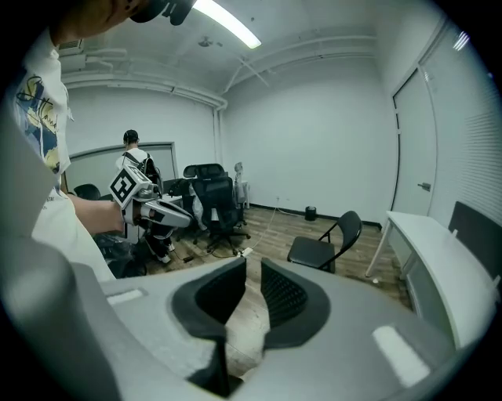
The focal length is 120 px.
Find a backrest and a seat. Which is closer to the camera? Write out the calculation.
Backrest: pixel (349, 223), depth ≈ 72.5 cm
Seat: pixel (215, 195), depth ≈ 128.8 cm
Comparison: 72.5 < 128.8
Answer: backrest
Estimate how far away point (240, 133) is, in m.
2.807
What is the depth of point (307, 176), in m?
2.245
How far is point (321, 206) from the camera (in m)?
2.232
